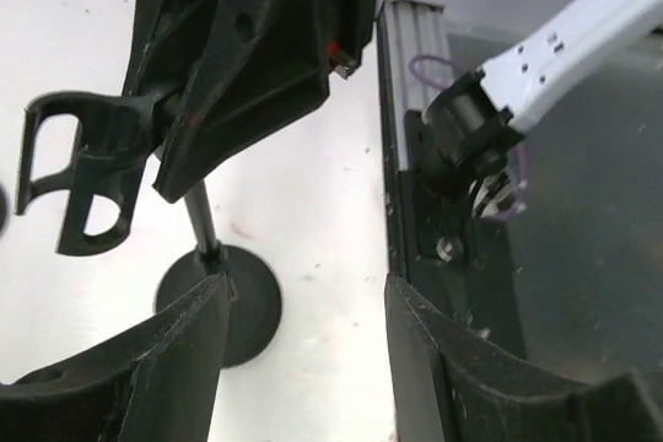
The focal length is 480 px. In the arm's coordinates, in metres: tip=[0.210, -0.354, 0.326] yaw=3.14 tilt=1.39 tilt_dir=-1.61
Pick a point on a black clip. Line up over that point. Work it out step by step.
Black clip: at (118, 136)
Going straight down, the gripper lands at: (250, 422)
Offset right in the picture ≈ -0.068 m
Offset up in the picture ≈ 0.056 m
Picture right, in the arm's axes = (cos(yaw), sin(yaw)) = (cos(3.14), sin(3.14)) = (-1.000, 0.002)
Picture up, in the arm's axes = (-sin(yaw), cos(yaw)) = (-0.002, -1.000)
Move = offset right · picture right + offset up · picture up = -0.068 · (-1.000, 0.002) + 0.056 · (-0.002, -1.000) = (0.068, -0.056) m
Target = tip + move = (0.210, -0.354) + (0.068, -0.056) = (0.278, -0.410) m
Distance to move = √(0.068² + (-0.056)²) = 0.088 m
Lined up already (within 0.02 m)? 0.088 ≥ 0.02, so no
